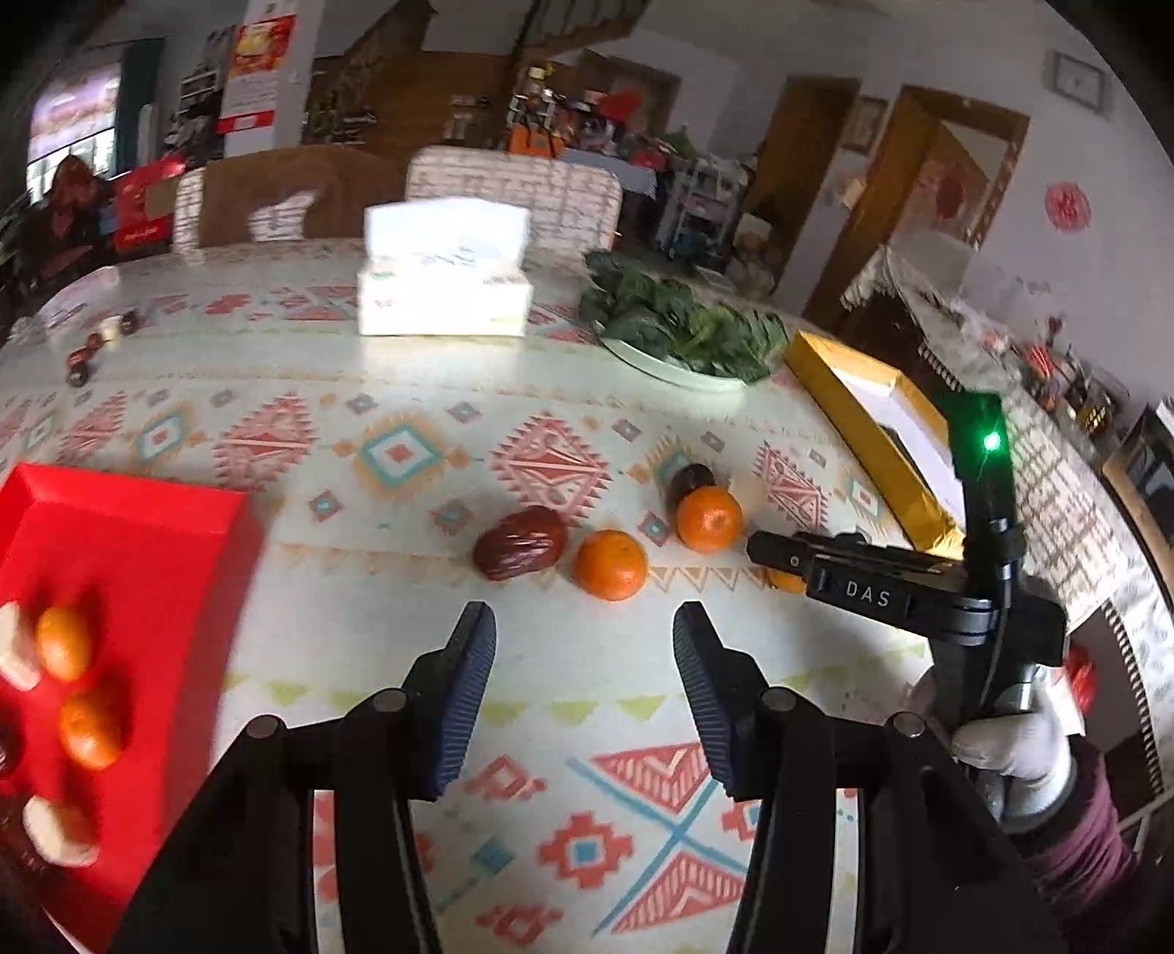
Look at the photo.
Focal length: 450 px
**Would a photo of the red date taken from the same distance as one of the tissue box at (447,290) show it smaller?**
Yes

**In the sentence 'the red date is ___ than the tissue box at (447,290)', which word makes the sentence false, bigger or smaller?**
Bigger

